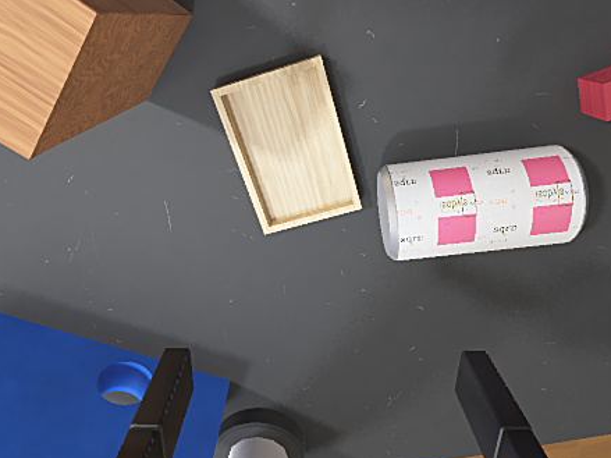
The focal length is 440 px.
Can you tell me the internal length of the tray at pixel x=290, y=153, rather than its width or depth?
About 10.0 cm
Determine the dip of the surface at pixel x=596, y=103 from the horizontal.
About 90 degrees
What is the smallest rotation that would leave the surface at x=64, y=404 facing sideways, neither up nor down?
About 0 degrees
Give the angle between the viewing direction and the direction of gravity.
About 26 degrees
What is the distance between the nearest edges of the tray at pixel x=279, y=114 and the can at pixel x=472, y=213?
About 1.3 cm
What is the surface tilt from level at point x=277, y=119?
About 0 degrees
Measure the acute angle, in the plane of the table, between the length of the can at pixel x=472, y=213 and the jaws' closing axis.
About 8 degrees
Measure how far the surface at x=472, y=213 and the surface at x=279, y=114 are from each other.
About 14.4 cm
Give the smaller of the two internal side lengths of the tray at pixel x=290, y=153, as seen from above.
About 6.6 cm
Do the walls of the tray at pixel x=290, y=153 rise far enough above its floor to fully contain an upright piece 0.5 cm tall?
Yep
